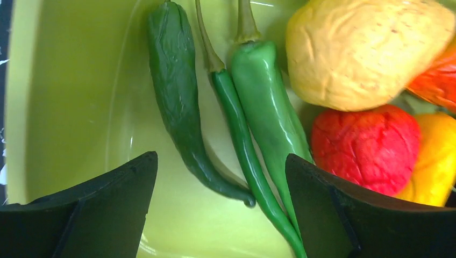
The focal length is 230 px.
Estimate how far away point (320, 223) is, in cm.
9.6
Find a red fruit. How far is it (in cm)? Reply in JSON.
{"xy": [365, 148], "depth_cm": 13.5}
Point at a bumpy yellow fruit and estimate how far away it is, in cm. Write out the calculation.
Position in the image: (360, 48)
Edges: (286, 55), (439, 55)
Size in pixels = 439 - 286 = 153 px
True size: about 7.9 cm
Distance = focal length * true size / size in pixels = 230 * 7.9 / 153 = 11.9 cm
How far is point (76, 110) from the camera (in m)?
0.123
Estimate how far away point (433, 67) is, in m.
0.145
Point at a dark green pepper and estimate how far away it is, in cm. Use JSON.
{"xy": [177, 102], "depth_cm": 14.6}
